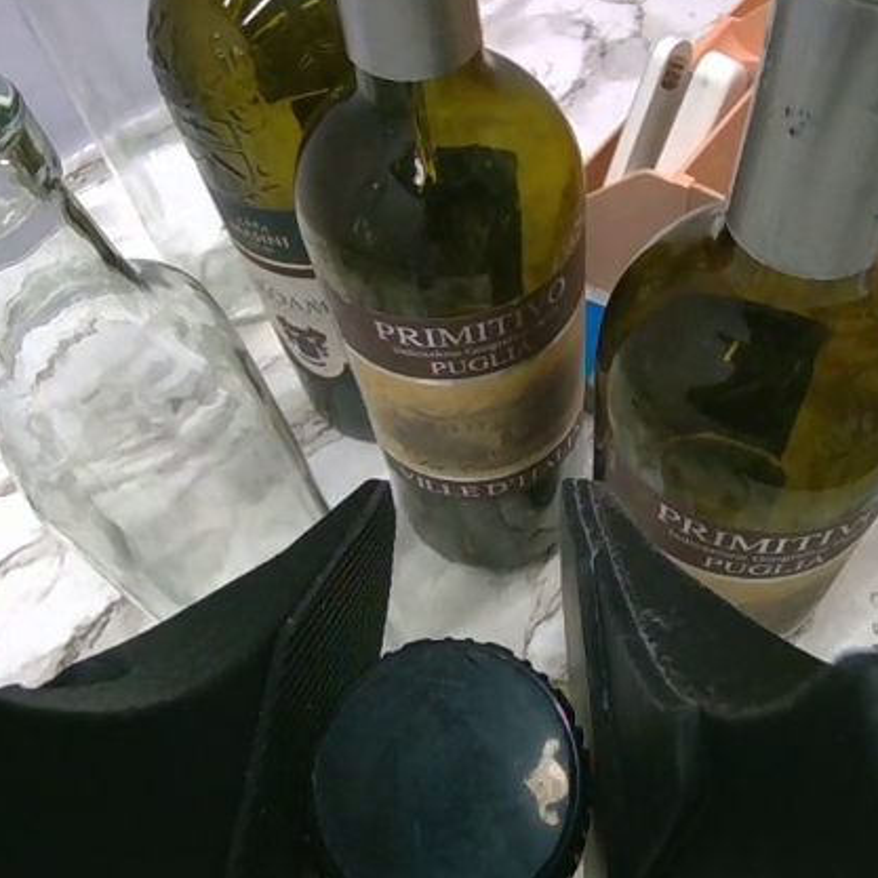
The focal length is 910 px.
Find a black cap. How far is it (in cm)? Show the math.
Location: (453, 752)
Edge pixels: (316, 760), (584, 760)
Apparent size = 584 - 316 = 268 px
Actual size: about 2.6 cm
Distance from the camera = focal length * actual size / apparent size = 910 * 2.6 / 268 = 8.8 cm
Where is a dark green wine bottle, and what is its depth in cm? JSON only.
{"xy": [241, 28], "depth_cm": 24.2}
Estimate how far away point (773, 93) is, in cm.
13.1
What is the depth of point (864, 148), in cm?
13.1
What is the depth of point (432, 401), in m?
0.252
